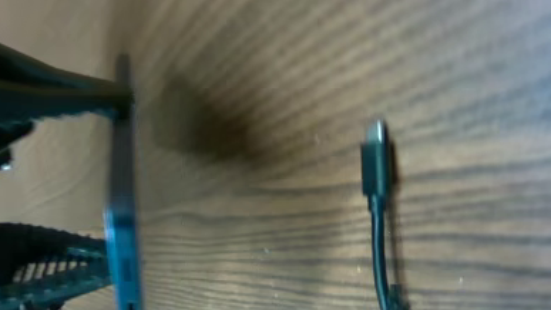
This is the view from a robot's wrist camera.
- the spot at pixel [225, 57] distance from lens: 23.7cm
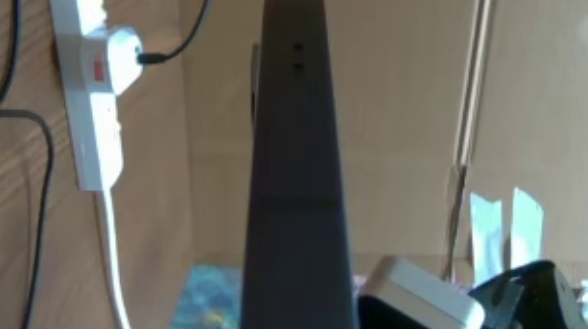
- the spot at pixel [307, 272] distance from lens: 7.9cm
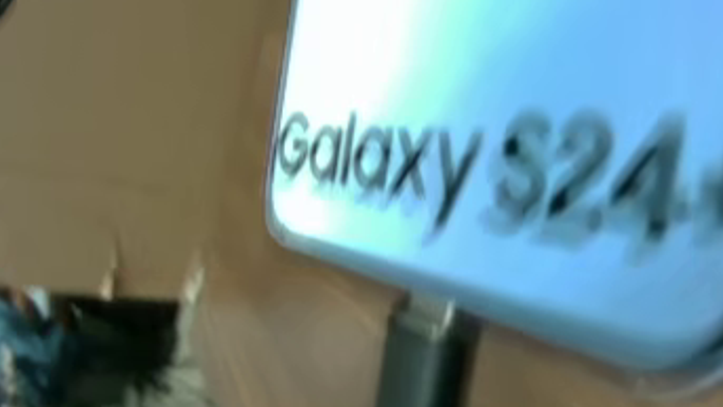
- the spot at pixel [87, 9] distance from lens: 72.3cm
